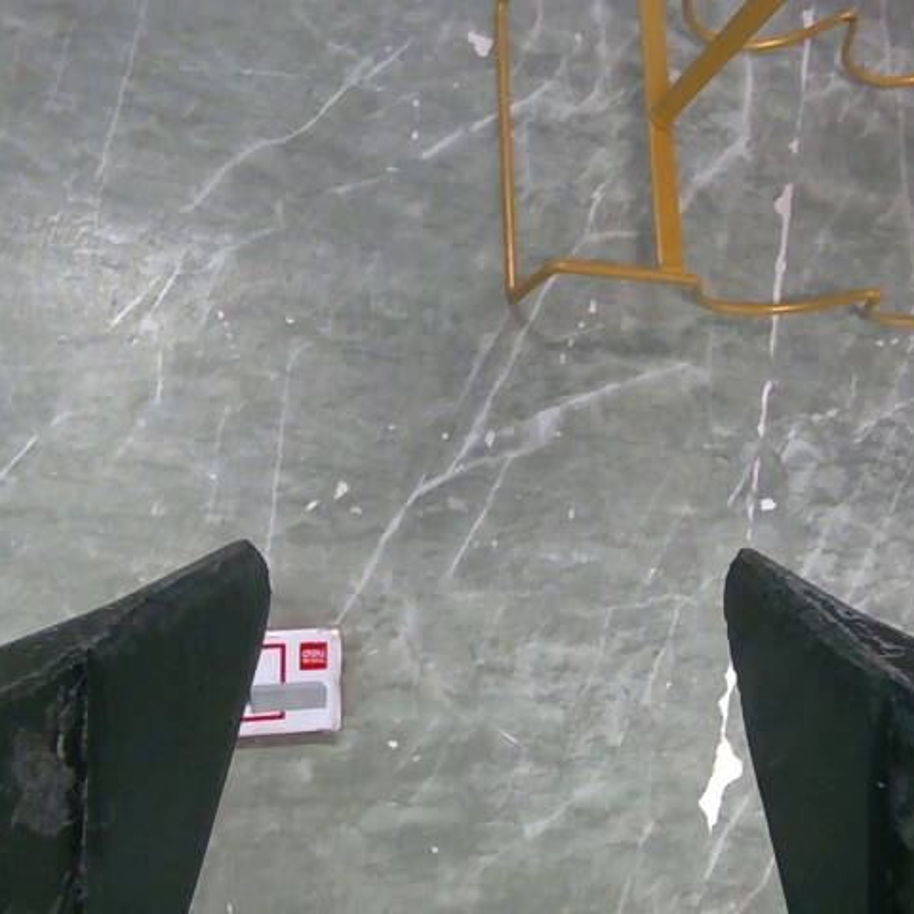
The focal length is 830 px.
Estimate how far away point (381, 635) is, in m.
0.325
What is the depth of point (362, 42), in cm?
36.3
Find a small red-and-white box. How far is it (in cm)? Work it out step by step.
Location: (290, 694)
Edges: (290, 631), (290, 734)
Size in the image = 734 − 631 = 103 px
True size ≈ 3.6 cm
Depth = focal length × true size / size in the image = 830 × 3.6 / 103 = 29.0 cm
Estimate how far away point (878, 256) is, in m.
0.454
